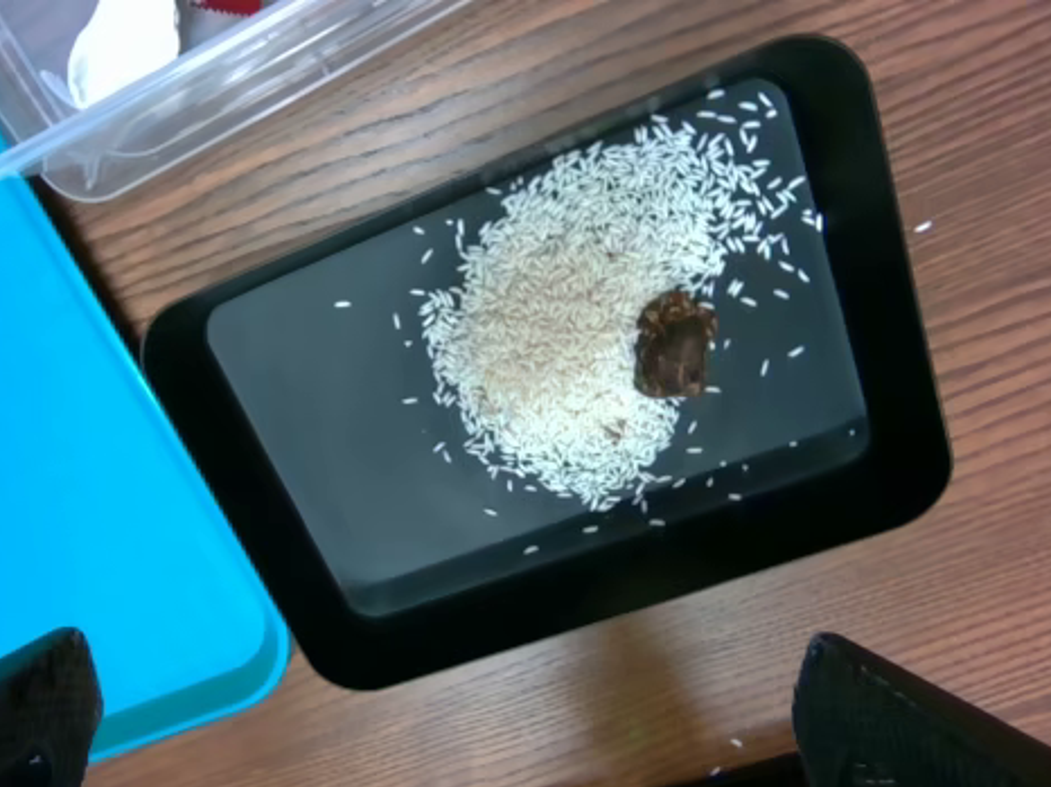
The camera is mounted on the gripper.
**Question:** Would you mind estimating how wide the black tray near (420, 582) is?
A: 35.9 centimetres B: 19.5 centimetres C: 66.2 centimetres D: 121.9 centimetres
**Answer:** B

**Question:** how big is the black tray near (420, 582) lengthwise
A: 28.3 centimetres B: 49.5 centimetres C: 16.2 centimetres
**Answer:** A

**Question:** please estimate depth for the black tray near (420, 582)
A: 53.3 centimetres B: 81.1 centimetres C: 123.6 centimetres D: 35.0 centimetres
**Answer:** D

